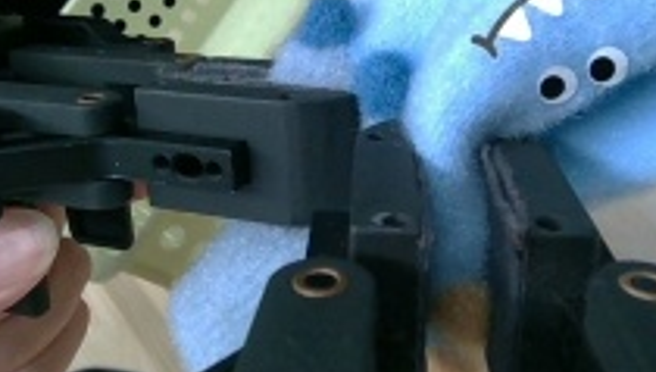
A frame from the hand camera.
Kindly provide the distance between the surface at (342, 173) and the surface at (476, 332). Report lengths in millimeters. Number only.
43
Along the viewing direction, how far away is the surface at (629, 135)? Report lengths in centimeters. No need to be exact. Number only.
9
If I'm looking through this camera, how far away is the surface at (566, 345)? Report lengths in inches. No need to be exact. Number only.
3
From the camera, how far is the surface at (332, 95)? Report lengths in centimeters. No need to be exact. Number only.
12
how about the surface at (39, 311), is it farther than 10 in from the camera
Nope
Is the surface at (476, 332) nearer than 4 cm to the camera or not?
Nope
